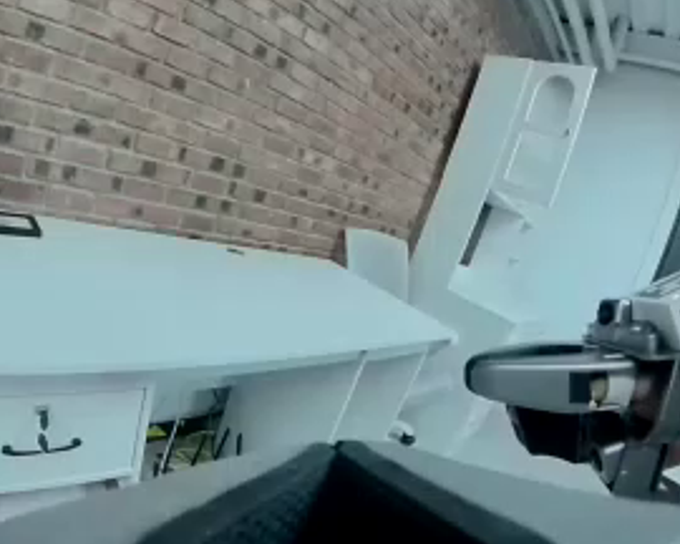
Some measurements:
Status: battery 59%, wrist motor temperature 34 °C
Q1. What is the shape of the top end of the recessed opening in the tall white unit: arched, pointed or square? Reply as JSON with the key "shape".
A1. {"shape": "arched"}

Q2. quick q: the spot at pixel (152, 144) farther from cam than the spot at pixel (454, 114)? (yes/no)
A2. No.

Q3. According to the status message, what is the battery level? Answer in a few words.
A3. It is 59%.

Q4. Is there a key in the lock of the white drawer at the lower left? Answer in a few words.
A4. Yes, there is.

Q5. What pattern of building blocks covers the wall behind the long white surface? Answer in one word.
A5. Brick

